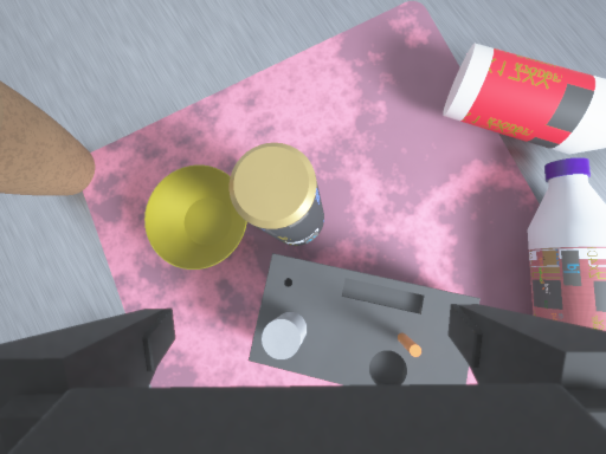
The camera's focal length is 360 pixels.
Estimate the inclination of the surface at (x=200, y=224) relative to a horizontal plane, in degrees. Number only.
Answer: 0
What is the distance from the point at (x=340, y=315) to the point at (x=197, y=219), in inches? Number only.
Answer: 7
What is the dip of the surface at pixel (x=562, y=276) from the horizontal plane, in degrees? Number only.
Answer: 47
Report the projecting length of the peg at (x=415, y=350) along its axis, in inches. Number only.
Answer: 2
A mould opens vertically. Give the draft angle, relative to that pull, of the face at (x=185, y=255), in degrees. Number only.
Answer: 38
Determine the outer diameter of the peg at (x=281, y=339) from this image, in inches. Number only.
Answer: 1
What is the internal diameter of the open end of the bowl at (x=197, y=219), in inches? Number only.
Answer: 4
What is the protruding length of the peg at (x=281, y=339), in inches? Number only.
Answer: 2
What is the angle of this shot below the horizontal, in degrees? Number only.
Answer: 81
